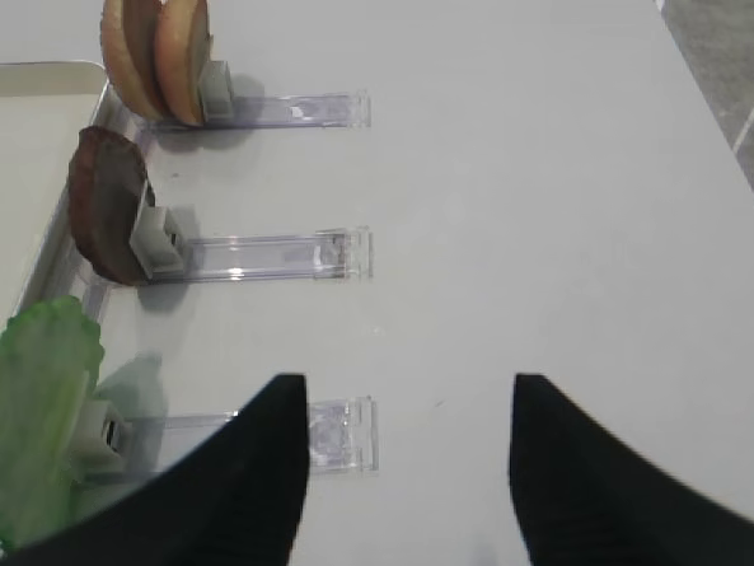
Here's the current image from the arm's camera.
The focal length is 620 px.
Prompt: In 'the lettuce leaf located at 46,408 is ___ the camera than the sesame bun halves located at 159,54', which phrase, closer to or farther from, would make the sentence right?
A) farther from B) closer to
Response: B

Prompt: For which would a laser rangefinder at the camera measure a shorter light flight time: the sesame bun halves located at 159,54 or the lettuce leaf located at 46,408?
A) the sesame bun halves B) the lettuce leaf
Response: B

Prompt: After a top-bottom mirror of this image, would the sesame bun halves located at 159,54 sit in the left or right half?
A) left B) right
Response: A

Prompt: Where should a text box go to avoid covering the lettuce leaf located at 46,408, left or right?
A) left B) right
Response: B

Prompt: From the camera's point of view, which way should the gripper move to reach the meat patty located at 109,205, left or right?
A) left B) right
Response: A

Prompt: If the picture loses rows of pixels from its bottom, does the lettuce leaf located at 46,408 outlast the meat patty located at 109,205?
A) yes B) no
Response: B

